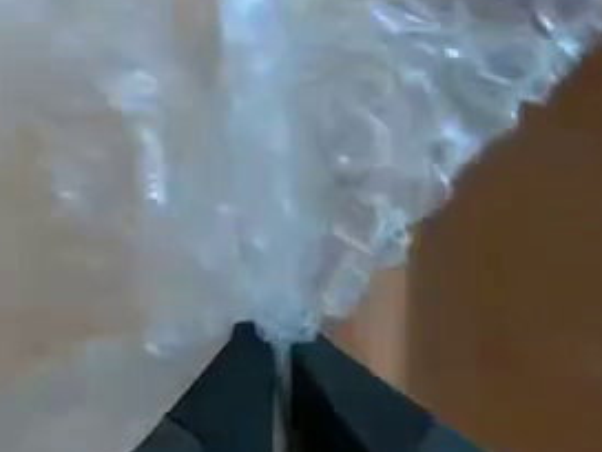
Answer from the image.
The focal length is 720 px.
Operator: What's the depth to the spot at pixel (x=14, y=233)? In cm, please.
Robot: 14.6 cm
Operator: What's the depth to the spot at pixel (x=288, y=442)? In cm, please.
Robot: 9.3 cm
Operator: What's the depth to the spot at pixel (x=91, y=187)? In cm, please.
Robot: 14.9 cm
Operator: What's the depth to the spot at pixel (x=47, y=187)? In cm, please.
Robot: 14.8 cm
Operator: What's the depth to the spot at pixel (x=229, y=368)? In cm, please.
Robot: 8.8 cm
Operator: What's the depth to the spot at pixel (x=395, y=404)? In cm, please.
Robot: 8.0 cm
